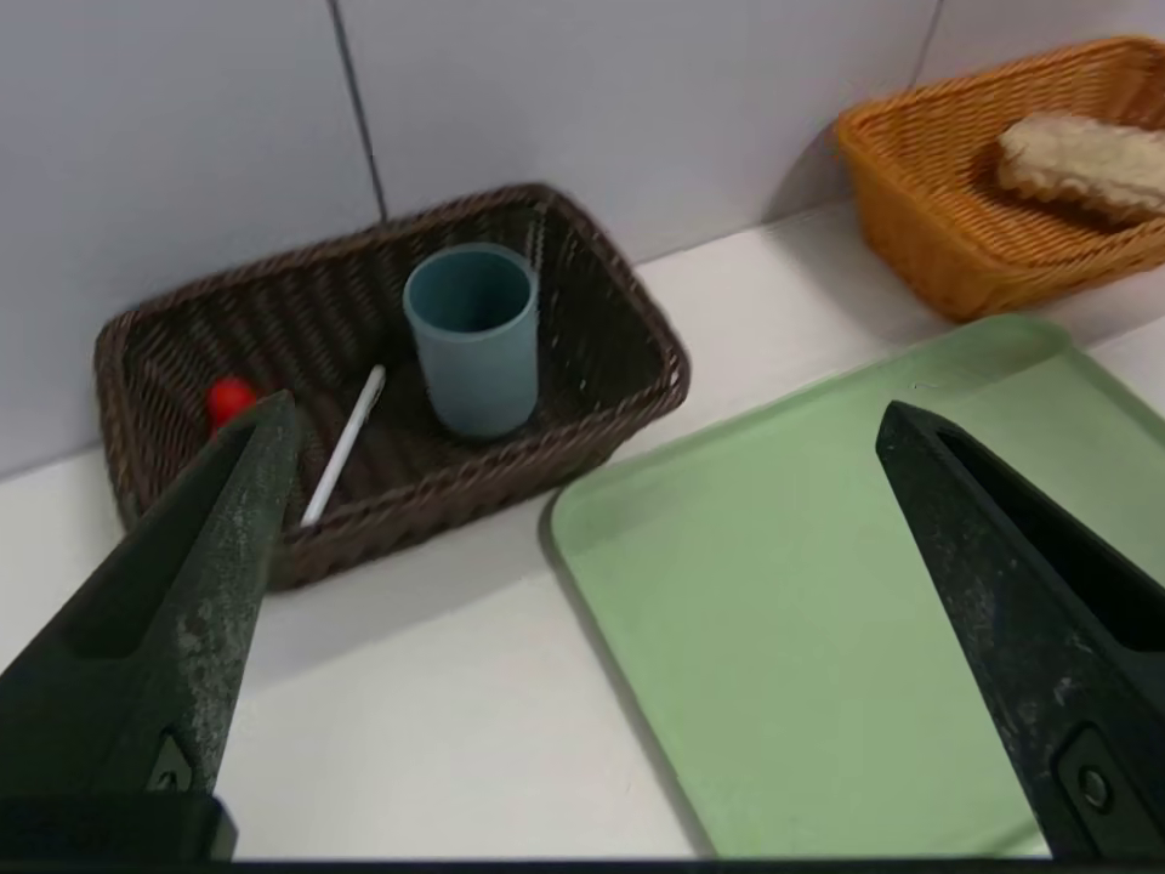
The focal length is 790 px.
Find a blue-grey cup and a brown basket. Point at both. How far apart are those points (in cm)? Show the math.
Blue-grey cup: at (471, 289), depth ≈ 46.5 cm
Brown basket: at (288, 323), depth ≈ 49.1 cm
Offset in the image plane ≈ 11.8 cm
Depth offset = 49.1 - 46.5 = 2.6 cm
Straight-line distance = √(offset in the image plane² + depth offset²) = √(11.8² + 2.6²) = 12.1 cm
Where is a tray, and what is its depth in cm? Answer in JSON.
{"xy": [736, 548], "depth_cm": 46.1}
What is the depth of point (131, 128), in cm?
38.5
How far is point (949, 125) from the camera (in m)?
0.594
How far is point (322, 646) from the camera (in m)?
0.445
